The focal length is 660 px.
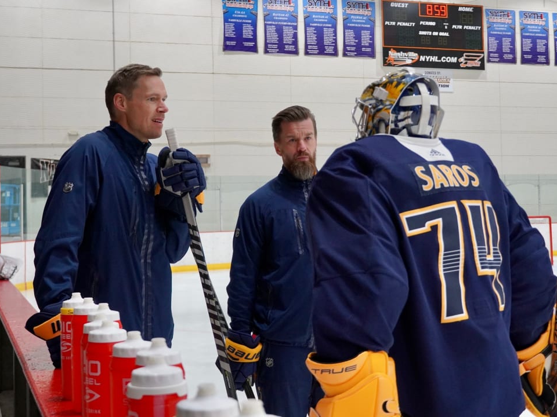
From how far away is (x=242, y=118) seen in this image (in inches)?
481

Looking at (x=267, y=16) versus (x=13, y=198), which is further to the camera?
(x=267, y=16)

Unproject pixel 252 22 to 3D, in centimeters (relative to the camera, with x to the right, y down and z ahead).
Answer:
(-48, -344, 1212)

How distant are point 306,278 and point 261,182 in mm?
9581

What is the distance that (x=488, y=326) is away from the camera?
1.31 m

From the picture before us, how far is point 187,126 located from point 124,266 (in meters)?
10.3

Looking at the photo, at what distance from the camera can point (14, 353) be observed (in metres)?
2.04

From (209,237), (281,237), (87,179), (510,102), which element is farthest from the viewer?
(510,102)

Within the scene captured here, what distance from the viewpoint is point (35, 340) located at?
6.10ft

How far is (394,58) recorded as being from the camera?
1256 cm

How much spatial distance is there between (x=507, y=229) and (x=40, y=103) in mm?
10991

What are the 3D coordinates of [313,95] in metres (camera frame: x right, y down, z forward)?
(0.66, -2.16, 12.60)

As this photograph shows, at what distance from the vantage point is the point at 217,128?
39.6 feet

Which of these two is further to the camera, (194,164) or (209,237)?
(209,237)

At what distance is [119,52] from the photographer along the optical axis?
38.3 ft

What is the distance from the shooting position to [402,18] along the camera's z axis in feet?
40.8

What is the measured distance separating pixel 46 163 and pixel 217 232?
3082mm

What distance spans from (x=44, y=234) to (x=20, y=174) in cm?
812

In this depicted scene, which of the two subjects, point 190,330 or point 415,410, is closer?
point 415,410

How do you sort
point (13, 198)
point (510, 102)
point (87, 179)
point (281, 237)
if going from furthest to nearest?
point (510, 102) → point (13, 198) → point (281, 237) → point (87, 179)

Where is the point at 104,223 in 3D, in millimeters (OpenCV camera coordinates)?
(-478, 42, 1816)

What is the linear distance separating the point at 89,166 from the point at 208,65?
1060 cm

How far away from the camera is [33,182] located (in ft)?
31.9
